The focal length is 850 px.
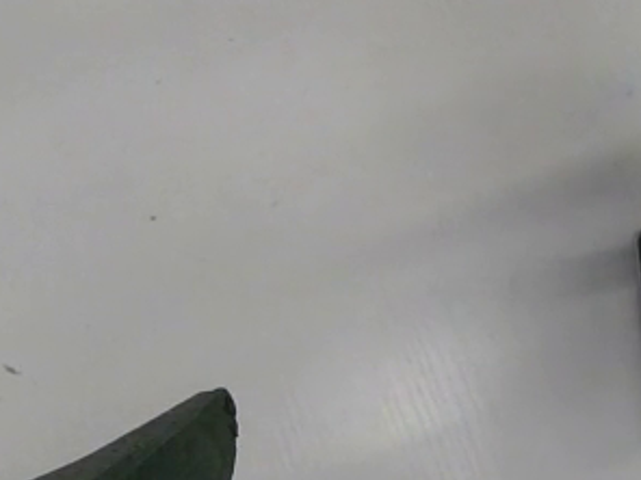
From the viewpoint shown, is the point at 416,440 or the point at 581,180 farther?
the point at 581,180

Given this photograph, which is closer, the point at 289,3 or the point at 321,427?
the point at 321,427

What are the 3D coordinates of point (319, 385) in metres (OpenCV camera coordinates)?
(0.000, 0.066, 0.385)

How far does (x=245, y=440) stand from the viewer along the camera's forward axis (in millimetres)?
382

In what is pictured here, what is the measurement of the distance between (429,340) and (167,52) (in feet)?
0.596

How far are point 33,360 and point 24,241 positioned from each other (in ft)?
0.174

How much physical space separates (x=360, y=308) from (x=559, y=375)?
0.098 meters

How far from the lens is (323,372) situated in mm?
387

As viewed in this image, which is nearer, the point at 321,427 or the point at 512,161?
the point at 321,427

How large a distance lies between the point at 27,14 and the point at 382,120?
16.9 cm

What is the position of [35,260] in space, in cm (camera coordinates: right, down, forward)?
(-12.3, 1.0, 40.2)

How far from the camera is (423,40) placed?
42.1 cm

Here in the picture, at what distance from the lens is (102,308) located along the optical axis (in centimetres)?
39.6

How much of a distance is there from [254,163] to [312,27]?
7.3 centimetres

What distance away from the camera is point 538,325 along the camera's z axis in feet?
1.273

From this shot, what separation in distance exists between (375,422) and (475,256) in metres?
0.090

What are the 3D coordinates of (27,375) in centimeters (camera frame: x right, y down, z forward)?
(-12.5, 5.9, 39.1)

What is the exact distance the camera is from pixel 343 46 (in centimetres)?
42.1

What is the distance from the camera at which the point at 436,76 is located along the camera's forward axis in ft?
1.368

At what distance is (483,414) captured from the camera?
0.380m

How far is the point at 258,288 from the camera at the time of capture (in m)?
0.396
